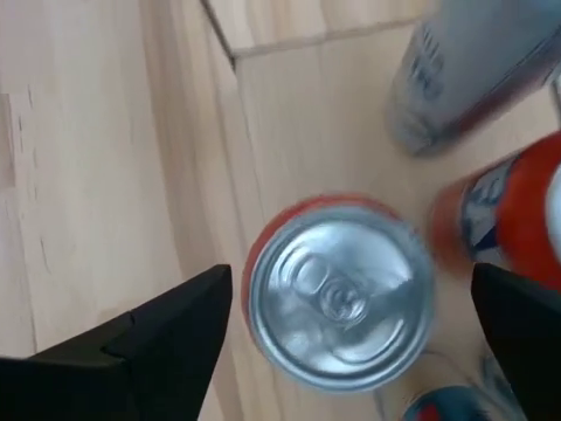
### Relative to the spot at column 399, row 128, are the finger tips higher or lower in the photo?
Lower

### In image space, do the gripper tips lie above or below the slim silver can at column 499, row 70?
Below

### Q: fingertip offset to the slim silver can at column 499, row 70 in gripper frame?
Right: 4.6 cm / up: 5.6 cm / forward: 3.1 cm

